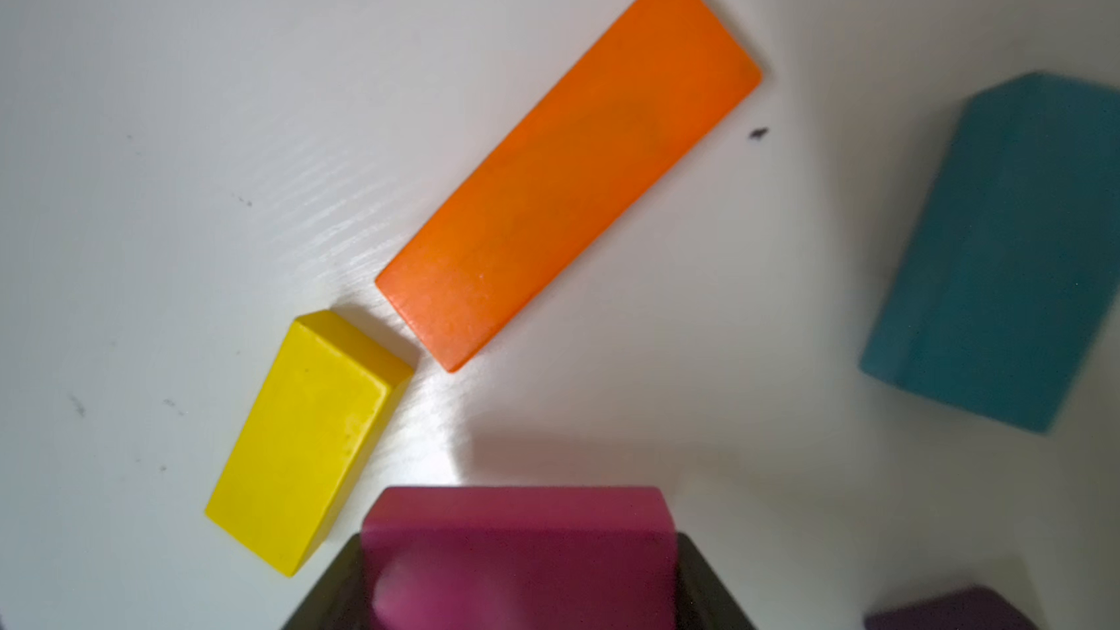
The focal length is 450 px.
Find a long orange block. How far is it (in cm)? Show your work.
Position in the image: (565, 172)
Edge pixels: (518, 125), (612, 224)
Span in pixels = √((612 − 518)² + (224 − 125)²) = 137 px
Physical span ≈ 2.7 cm
Depth = focal length × physical span ÷ span in pixels = 450 × 2.7 ÷ 137 = 8.9 cm
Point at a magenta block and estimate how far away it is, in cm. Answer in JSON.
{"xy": [517, 572], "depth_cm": 8.7}
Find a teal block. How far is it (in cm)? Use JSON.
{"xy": [1004, 253], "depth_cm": 8.1}
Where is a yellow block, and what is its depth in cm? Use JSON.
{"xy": [303, 440], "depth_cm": 10.5}
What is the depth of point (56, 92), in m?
0.111
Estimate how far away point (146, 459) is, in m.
0.124
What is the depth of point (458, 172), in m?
0.102
